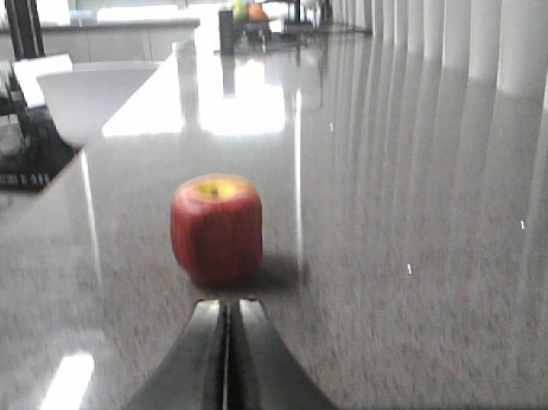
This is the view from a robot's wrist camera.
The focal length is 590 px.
From where this photo was taken, how far away is the apple at [215, 207]? Answer in centimeters.
Its depth is about 40.0 centimeters.
Can I get the width of the apple at [215, 207]? Answer in centimeters.
Something like 6.4 centimeters.
